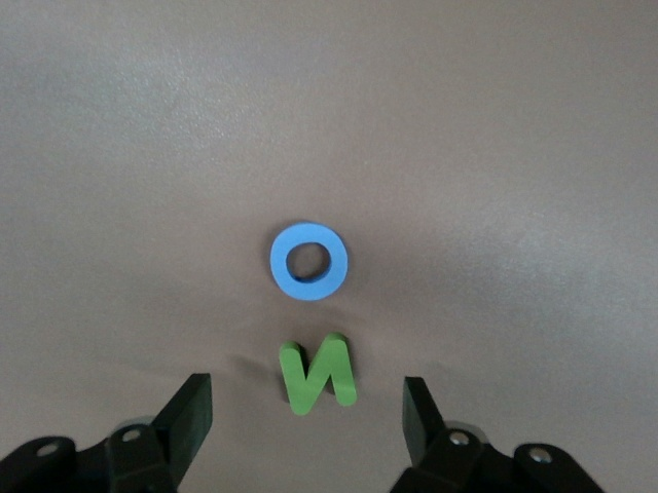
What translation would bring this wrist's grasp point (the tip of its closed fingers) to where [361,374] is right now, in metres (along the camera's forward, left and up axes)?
(0.021, -0.024, 0.005)

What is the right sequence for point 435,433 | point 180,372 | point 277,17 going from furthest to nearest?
point 180,372, point 277,17, point 435,433

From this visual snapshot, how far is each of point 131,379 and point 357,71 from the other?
0.553ft

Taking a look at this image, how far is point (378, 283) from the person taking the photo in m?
0.179

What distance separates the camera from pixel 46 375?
0.585 feet

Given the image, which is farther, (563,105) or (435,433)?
(563,105)

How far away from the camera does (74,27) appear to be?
0.513 ft

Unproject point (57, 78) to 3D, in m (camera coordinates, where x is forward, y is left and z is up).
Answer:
(0.159, 0.111, 0.070)

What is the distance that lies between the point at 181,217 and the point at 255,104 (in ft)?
0.187

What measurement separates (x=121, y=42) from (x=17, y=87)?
46 mm

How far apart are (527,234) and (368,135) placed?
0.277ft

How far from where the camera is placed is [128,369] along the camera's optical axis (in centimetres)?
18.0

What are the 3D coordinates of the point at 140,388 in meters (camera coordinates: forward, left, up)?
(0.181, 0.088, -0.063)

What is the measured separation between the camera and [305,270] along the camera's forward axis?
176 millimetres

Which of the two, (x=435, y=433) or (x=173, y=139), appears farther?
(x=173, y=139)

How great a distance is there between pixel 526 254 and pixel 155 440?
0.533 ft

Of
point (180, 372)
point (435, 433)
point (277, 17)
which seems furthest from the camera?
point (180, 372)

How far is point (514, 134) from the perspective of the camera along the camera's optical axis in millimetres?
171

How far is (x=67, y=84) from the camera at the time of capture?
0.524 ft

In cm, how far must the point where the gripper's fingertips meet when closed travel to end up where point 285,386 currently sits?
2.3

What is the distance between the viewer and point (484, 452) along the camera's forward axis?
0.107 m

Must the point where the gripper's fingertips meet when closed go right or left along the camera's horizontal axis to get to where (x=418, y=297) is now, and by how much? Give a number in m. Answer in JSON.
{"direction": "right", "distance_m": 0.050}

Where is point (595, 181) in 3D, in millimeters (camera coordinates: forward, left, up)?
(177, -118, 31)

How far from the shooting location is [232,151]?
0.548 feet

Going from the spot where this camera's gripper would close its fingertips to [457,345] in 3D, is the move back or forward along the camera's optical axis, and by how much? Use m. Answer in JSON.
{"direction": "forward", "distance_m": 0.021}

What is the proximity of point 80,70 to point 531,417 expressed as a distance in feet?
0.833

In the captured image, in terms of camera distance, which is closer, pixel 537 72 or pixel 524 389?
pixel 537 72
